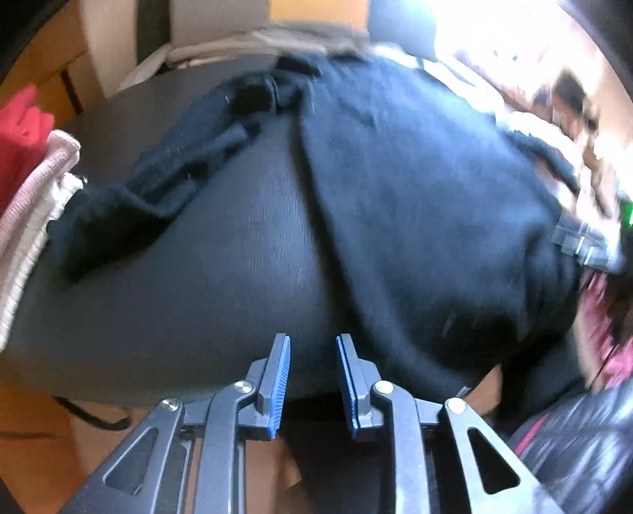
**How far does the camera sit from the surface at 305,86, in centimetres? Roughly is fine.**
24 centimetres

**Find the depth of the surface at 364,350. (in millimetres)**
133 millimetres

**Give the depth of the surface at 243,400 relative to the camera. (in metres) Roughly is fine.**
0.07 metres

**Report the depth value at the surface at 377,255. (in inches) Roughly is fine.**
6 inches

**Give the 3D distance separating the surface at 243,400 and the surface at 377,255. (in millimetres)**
118 millimetres

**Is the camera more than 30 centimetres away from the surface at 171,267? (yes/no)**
no

